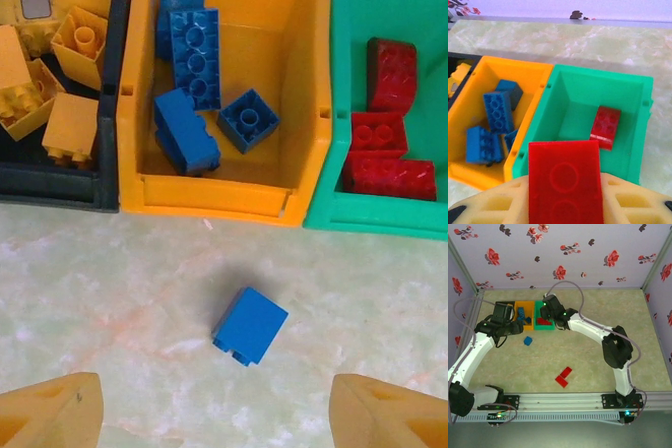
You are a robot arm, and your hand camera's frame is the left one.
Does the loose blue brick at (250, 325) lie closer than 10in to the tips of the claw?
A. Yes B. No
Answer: A
